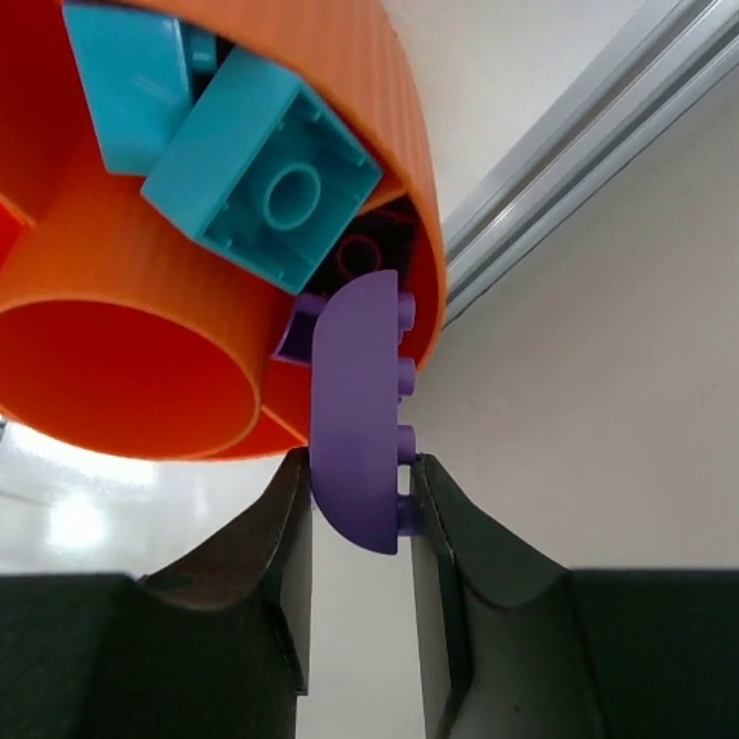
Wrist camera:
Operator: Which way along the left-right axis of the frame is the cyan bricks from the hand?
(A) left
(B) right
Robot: A
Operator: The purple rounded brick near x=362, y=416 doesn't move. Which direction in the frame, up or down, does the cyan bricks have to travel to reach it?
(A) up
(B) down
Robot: B
